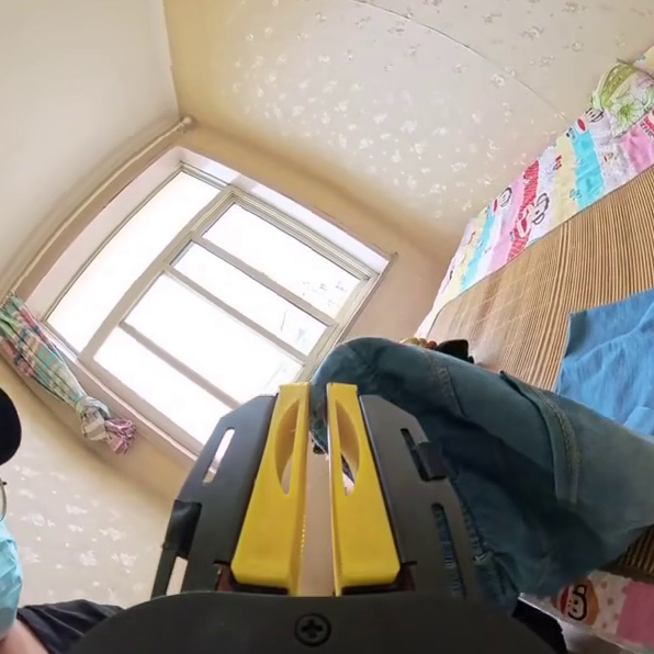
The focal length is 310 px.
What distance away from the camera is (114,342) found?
2020mm

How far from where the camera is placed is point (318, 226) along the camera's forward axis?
241.6 centimetres

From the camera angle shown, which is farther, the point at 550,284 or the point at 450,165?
the point at 450,165

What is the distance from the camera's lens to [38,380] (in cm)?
151.5

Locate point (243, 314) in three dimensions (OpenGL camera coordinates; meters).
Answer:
(-0.605, 0.104, -2.205)

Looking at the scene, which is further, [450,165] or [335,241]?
[335,241]

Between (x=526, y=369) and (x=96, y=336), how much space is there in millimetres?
2631

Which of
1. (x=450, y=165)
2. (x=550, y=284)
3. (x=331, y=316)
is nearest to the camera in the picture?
(x=550, y=284)

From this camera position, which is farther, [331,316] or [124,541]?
[331,316]

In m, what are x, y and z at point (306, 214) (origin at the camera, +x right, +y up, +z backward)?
(-0.151, 0.884, -2.380)

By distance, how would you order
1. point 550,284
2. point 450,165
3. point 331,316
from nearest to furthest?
point 550,284
point 450,165
point 331,316

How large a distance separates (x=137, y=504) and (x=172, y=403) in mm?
766

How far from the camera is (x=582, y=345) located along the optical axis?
45.9 cm

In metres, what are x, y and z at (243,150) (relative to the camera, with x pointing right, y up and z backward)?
(-0.697, 1.562, -2.470)

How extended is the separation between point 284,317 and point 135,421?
1.259 meters

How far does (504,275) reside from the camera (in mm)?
992

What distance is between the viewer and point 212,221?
2464 millimetres

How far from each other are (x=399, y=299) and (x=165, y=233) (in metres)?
1.983

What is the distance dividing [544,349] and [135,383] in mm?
2316

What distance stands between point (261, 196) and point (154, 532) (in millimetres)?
2497

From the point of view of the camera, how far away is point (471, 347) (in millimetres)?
921

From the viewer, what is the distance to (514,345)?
2.271 ft

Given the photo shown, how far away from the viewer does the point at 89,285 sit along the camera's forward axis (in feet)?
7.119
